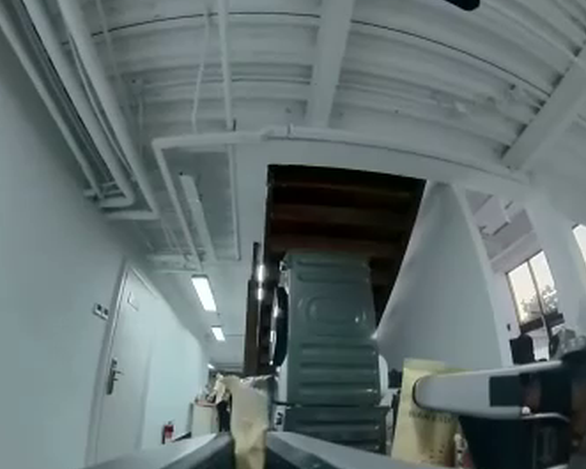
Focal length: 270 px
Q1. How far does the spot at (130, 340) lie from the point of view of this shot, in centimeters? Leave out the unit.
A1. 215

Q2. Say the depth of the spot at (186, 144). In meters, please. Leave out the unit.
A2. 1.56

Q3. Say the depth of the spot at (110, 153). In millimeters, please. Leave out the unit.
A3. 1487

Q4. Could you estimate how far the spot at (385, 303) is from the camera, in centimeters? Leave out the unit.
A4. 257

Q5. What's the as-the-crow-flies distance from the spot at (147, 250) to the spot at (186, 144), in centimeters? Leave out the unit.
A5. 163

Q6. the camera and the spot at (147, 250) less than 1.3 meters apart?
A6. No

